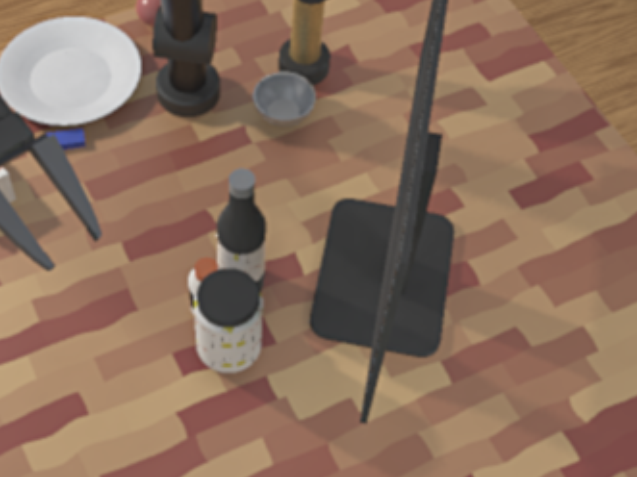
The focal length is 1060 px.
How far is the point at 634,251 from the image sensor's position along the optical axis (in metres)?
1.455

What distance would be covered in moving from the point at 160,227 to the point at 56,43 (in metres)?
0.370

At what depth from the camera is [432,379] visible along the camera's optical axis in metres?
1.331

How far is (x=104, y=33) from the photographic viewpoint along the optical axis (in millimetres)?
1585

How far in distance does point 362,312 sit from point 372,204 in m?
0.169

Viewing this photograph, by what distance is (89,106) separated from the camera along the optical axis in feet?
4.992

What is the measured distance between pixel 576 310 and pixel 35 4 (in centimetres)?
177.7

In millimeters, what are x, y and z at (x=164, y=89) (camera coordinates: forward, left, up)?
(1511, 222, 215)

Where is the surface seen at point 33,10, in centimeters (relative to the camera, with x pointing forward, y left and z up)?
(263.9, 72.2, 57.7)

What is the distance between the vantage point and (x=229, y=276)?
1.240m

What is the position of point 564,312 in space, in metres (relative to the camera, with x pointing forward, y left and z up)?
(1.396, -0.321, -0.097)

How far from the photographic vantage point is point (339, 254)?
140.9 centimetres

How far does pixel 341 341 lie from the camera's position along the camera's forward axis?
1345mm

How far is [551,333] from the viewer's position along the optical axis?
137.8 centimetres

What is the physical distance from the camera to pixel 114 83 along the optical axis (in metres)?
1.547

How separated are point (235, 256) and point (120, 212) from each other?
9.32 inches
